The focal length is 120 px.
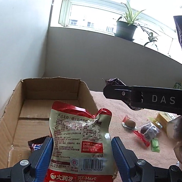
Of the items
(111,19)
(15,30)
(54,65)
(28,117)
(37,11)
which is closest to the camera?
(28,117)

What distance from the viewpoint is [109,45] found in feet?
2.446

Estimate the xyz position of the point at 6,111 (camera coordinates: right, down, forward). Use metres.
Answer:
(-0.148, 0.032, 0.173)

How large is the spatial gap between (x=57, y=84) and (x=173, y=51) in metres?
1.972

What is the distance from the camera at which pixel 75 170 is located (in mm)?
88

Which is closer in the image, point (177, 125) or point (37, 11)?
point (177, 125)

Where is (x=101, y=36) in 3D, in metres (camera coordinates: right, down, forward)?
(0.067, -0.350, 0.712)

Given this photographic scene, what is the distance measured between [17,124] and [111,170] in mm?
219

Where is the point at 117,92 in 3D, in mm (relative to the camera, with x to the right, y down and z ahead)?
(32, 1, 141)

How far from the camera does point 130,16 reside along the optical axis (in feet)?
2.207

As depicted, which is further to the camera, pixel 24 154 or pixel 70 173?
pixel 24 154

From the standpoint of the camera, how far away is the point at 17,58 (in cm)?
34.0

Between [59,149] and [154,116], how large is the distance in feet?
1.178

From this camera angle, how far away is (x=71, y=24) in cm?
132.7

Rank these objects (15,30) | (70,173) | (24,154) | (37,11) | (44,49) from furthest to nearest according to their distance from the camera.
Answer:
1. (44,49)
2. (37,11)
3. (15,30)
4. (24,154)
5. (70,173)

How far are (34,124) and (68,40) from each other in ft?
2.020

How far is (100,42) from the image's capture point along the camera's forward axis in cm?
73.0

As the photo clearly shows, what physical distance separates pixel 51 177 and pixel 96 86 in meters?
0.811

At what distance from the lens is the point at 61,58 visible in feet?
2.477

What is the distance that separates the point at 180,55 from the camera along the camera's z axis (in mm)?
1567

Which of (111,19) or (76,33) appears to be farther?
(111,19)

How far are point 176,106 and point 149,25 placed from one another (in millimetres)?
1746

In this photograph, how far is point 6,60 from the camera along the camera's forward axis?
0.267 metres
